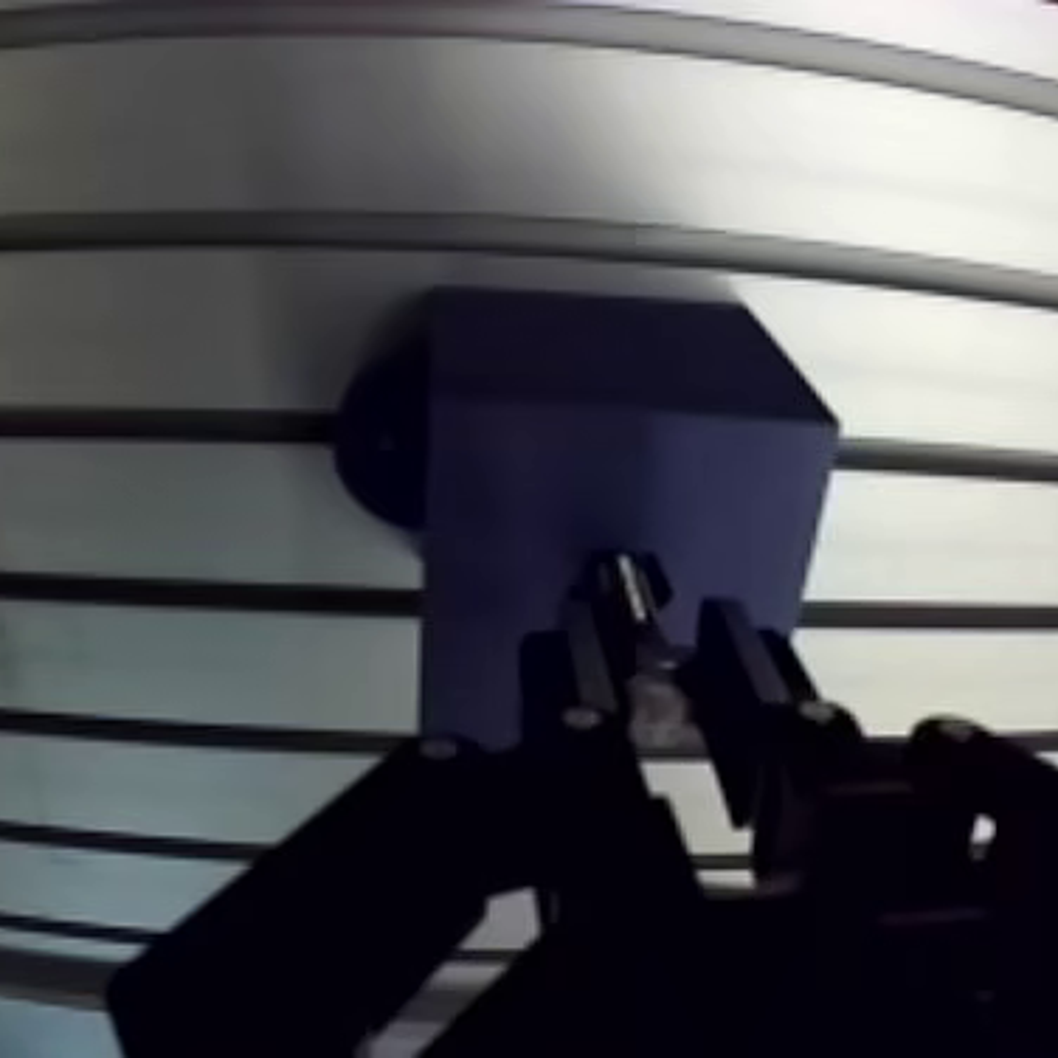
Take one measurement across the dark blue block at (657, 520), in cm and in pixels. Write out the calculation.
Actual size ≈ 7.2 cm
Edges: (429, 518), (817, 523)
Apparent size = √((817 − 429)² + (523 − 518)²) = 388 px
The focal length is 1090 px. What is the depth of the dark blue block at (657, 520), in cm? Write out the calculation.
Depth = focal length × actual size ÷ apparent size = 1090 × 7.2 ÷ 388 = 20.2 cm
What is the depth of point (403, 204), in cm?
23.4
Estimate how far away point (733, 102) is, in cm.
22.3
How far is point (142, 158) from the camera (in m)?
0.228
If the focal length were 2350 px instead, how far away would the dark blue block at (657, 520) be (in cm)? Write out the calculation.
Depth = focal length × actual size ÷ apparent size = 2350 × 7.2 ÷ 388 = 43.6 cm
